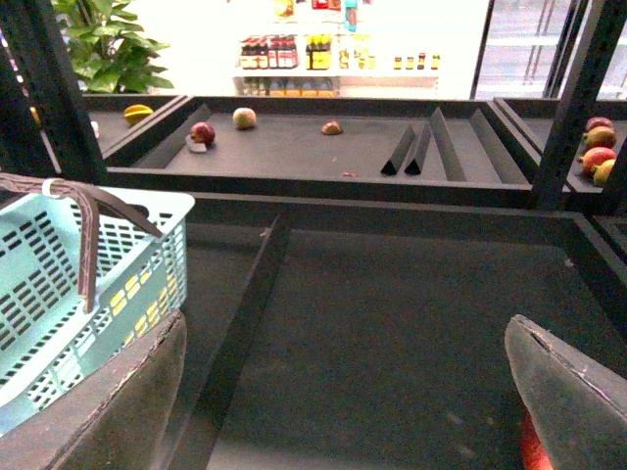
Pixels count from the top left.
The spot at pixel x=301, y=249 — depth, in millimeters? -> Roughly 823 millimeters.
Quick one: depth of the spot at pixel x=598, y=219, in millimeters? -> About 777 millimeters from the camera.
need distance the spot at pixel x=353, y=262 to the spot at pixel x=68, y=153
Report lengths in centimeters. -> About 69.3 centimeters apart.
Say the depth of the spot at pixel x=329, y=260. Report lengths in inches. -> Looks like 31.1 inches.
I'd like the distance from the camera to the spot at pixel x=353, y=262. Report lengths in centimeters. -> Estimated at 78.4 centimeters.
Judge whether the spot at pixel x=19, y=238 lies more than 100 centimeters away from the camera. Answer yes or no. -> no
